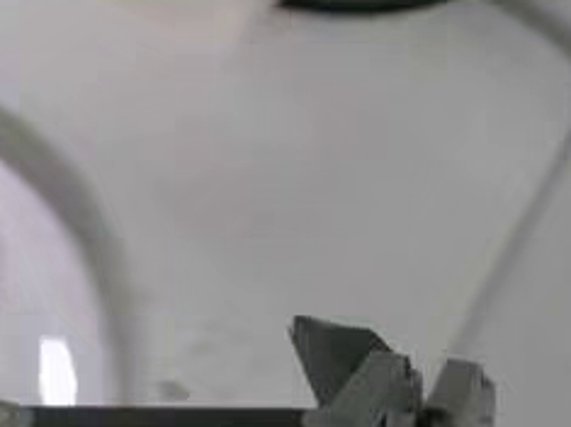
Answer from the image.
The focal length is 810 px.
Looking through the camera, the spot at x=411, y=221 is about 21.1 in away.
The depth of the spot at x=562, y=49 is 22.5 in.
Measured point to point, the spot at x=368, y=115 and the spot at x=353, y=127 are 0.5 in apart.
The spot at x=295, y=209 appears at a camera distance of 19.9 in.
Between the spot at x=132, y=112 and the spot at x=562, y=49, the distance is 11.5 in.
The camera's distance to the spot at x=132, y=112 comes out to 18.1 in.
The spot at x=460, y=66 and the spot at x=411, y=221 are 4.1 in apart.
